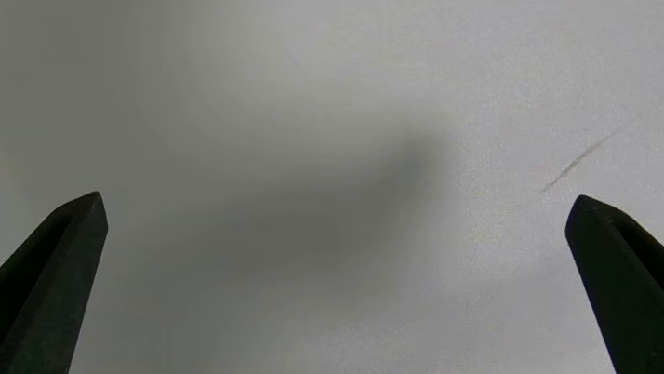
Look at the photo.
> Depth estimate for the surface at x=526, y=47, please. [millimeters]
194
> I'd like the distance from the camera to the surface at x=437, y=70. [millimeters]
195
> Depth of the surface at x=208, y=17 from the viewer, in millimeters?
194
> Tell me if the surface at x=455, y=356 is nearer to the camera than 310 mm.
yes
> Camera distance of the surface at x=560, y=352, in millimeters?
201
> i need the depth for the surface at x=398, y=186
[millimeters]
197
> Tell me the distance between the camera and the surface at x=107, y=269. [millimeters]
201
